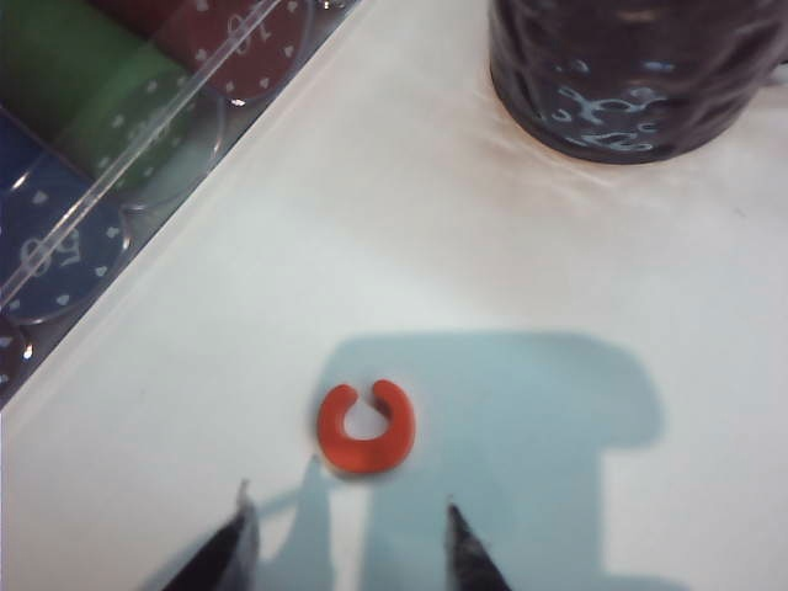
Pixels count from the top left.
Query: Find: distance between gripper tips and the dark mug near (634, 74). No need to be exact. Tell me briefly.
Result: Looks like 10cm.
